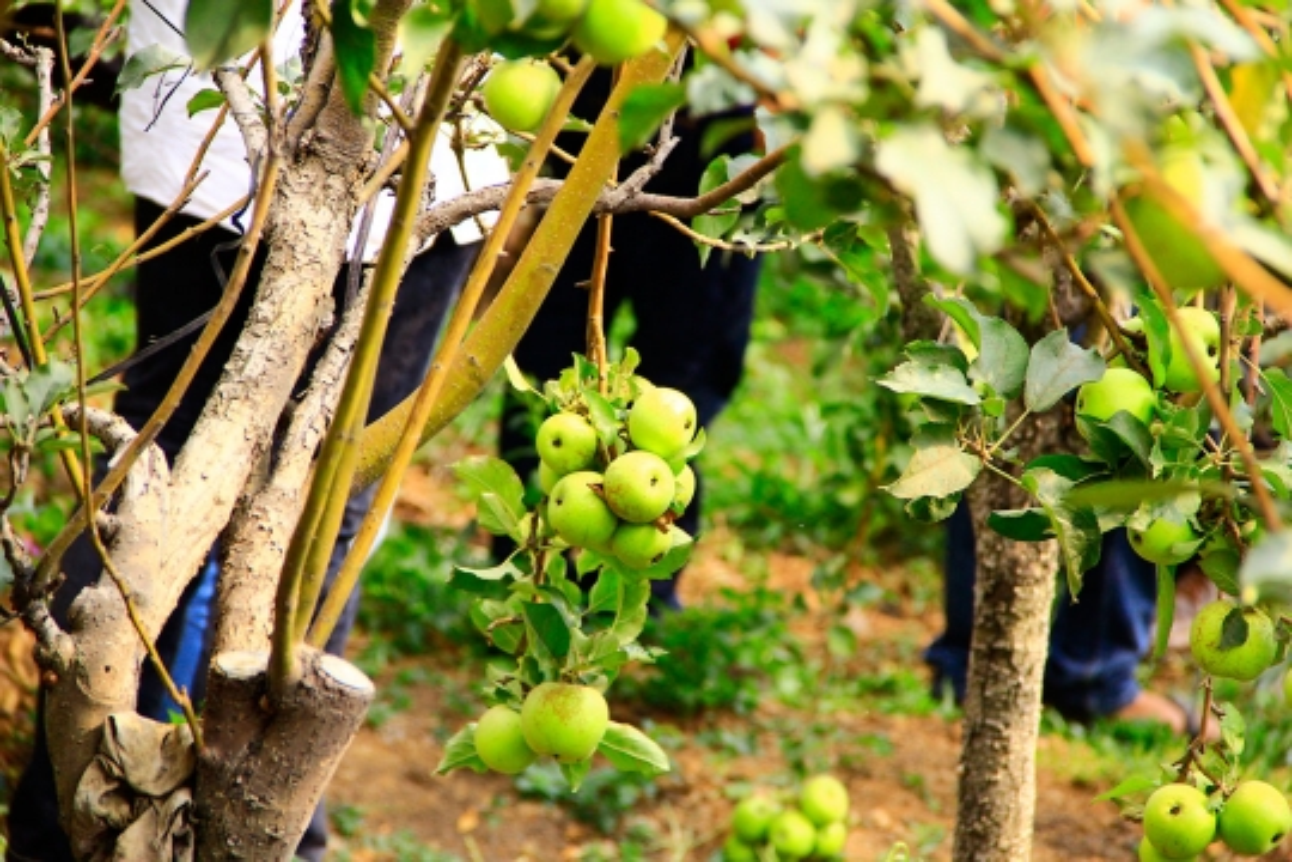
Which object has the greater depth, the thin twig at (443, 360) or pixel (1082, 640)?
Pixel (1082, 640).
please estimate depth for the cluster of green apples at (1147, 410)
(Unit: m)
1.56 m.
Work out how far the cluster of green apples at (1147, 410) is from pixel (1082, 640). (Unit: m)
1.70 m.
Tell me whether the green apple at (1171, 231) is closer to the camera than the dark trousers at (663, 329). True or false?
True.
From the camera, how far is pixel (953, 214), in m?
1.20 m.
